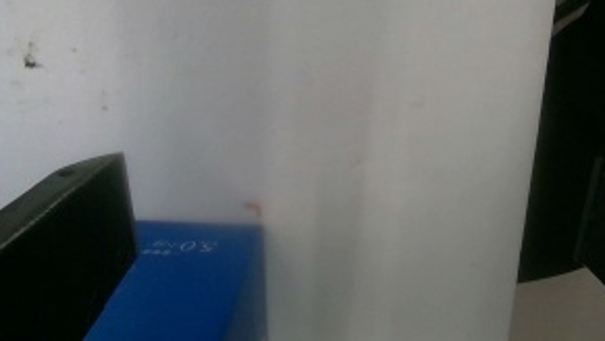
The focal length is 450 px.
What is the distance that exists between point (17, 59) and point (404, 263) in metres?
0.23

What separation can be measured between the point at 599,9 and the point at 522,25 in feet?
0.72

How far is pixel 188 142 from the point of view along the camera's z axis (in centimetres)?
23.6

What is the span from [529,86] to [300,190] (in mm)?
125

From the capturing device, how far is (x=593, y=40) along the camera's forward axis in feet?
1.19

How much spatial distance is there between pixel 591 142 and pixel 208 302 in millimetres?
328

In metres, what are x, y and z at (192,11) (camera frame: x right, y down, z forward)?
(-0.053, -0.077, 0.214)

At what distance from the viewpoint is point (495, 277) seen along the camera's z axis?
0.815 ft

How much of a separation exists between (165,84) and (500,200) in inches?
7.19

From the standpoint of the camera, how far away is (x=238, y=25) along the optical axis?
0.705ft

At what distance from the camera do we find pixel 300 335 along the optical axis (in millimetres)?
270

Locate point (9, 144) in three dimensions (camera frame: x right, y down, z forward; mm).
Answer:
(-159, -14, 244)

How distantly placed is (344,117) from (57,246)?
6.73 inches

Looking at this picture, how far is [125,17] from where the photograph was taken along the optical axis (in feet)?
0.71

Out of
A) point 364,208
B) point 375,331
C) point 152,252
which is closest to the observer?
point 152,252

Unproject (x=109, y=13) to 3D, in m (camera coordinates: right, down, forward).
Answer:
(-0.094, -0.077, 0.217)

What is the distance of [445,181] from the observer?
0.765 feet

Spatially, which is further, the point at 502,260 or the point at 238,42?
the point at 502,260

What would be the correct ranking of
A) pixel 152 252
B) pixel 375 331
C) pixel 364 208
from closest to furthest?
pixel 152 252, pixel 364 208, pixel 375 331

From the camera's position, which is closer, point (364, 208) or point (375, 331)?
point (364, 208)

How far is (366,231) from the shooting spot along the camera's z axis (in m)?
0.24

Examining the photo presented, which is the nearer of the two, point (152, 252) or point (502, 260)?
point (152, 252)

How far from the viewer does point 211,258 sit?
213 millimetres
